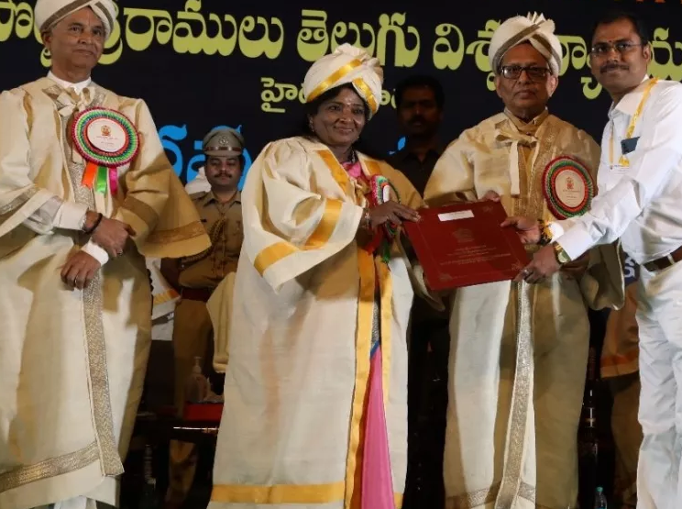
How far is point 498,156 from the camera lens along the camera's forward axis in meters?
4.79

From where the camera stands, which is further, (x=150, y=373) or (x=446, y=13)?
(x=446, y=13)

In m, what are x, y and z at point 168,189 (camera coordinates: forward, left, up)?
(4.84, 0.58, 0.22)

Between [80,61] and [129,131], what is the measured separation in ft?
0.93

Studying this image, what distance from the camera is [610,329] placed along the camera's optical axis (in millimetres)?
6640

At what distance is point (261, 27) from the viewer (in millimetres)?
7889

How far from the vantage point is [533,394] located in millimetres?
4619

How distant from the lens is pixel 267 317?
4.56 meters

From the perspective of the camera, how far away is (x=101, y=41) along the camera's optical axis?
487 centimetres

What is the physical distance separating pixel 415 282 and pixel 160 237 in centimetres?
88

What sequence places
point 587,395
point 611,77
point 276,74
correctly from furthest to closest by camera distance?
point 276,74 → point 587,395 → point 611,77

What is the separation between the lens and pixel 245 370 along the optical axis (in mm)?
4571

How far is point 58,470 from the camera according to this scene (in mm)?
4478

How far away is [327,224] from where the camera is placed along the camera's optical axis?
4472 mm

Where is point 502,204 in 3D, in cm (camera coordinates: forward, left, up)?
(466, -53, 16)

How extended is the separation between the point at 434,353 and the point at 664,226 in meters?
1.49

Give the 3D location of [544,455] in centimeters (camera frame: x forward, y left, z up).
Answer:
(458, -66, -65)

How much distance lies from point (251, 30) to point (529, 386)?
12.7ft

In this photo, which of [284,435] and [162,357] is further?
[162,357]

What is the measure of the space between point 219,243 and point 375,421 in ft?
7.78

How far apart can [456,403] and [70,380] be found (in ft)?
4.04

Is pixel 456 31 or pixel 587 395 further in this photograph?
pixel 456 31

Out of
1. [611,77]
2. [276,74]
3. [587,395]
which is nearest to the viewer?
[611,77]
